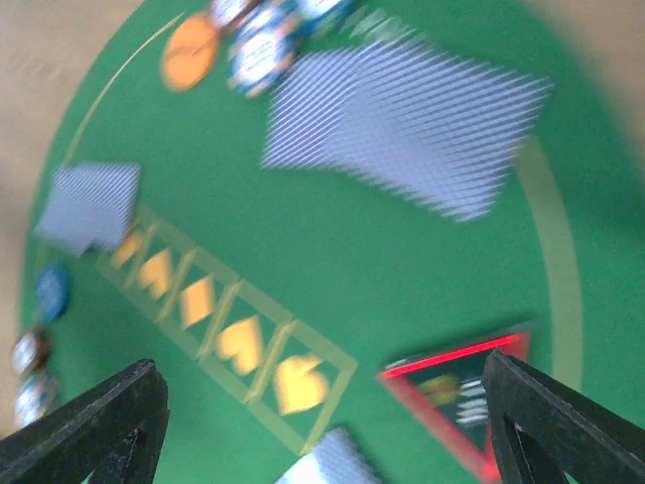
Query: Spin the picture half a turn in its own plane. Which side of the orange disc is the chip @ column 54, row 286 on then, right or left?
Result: Right.
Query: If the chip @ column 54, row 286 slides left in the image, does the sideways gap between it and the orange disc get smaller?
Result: No.
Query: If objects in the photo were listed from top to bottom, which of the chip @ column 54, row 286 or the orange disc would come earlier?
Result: The orange disc.
